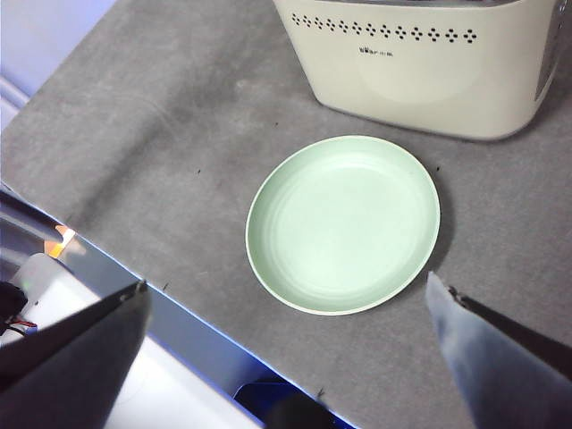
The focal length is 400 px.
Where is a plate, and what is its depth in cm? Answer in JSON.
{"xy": [344, 224], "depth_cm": 42.5}
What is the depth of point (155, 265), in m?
0.491
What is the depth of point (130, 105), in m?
0.658
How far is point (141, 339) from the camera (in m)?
0.122
